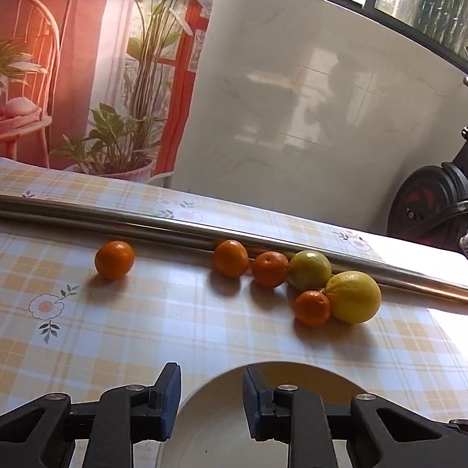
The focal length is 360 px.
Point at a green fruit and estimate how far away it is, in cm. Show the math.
Pixel: (308, 268)
Edges: (289, 270), (331, 270)
Size in the image = 331 - 289 = 42 px
Real size ≈ 4.6 cm
Depth = focal length · real size / size in the image = 360 · 4.6 / 42 = 39.4 cm
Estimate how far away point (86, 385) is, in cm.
24.8
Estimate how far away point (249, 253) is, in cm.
40.2
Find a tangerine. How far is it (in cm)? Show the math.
Pixel: (115, 257)
Edges: (99, 275), (129, 245)
Size in the image = √((129 - 99)² + (275 - 245)²) = 42 px
Real size ≈ 4.0 cm
Depth = focal length · real size / size in the image = 360 · 4.0 / 42 = 34.3 cm
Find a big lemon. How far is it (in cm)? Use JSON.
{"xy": [354, 294], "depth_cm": 34.1}
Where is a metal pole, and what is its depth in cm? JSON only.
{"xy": [180, 233], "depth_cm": 38.9}
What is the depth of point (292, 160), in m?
1.443
